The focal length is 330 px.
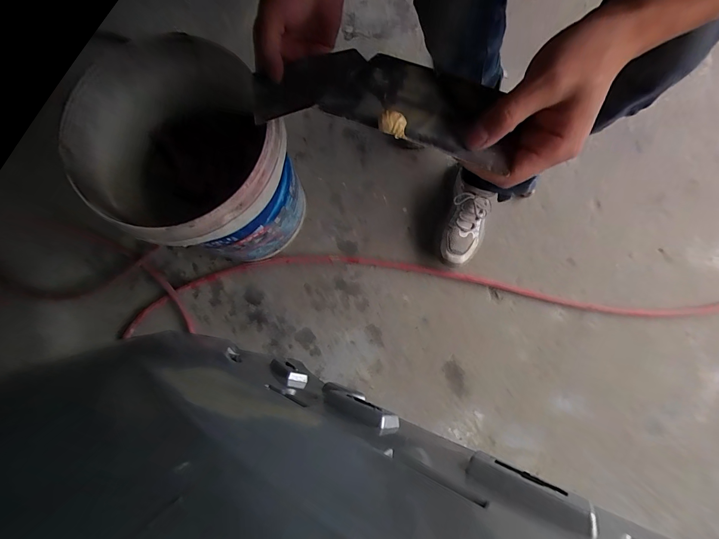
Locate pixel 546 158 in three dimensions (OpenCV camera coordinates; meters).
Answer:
(0.122, -0.073, 0.217)

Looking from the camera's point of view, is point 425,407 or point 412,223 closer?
point 425,407

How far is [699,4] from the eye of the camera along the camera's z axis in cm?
20.3

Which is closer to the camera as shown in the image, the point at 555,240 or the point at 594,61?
the point at 594,61

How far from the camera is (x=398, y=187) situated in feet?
2.727

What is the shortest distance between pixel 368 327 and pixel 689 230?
79.7cm

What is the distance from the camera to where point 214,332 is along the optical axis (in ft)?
2.504

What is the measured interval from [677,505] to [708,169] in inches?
30.40

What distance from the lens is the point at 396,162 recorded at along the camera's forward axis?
84.0 centimetres

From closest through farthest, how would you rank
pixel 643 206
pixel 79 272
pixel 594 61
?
pixel 594 61
pixel 79 272
pixel 643 206

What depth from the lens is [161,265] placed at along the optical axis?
31.49 inches

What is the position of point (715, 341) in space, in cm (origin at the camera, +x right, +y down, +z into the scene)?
(80.6, 16.3, 75.2)

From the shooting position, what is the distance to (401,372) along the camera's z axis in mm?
746

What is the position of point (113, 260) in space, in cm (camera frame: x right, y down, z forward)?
(-55.4, -2.0, 74.7)

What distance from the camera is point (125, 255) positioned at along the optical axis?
2.501 feet

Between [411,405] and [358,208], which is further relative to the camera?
[358,208]

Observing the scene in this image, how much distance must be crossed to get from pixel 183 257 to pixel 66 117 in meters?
0.389

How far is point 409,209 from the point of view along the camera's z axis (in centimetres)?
81.6

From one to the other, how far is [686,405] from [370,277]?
29.85 inches

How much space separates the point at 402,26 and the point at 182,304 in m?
0.900

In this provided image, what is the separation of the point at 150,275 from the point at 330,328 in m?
0.454

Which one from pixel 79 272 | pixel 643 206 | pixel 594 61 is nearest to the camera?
pixel 594 61

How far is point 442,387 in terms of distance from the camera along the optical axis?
2.444 ft
